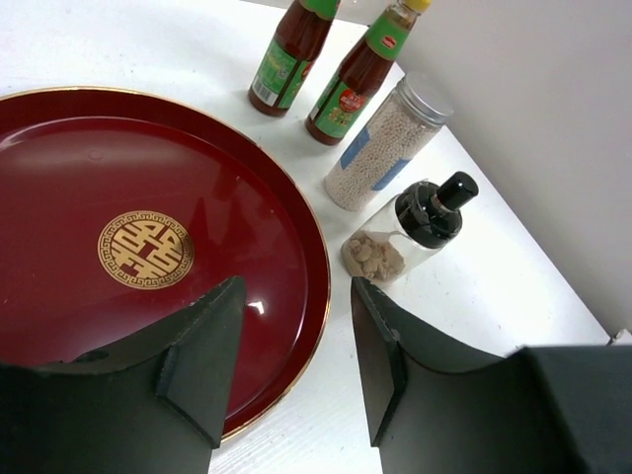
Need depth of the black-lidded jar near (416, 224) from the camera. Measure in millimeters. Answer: Approx. 321 millimeters
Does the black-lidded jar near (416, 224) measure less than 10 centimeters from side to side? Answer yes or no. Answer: Yes
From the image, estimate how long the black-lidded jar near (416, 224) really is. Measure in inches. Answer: Approx. 5.6 inches
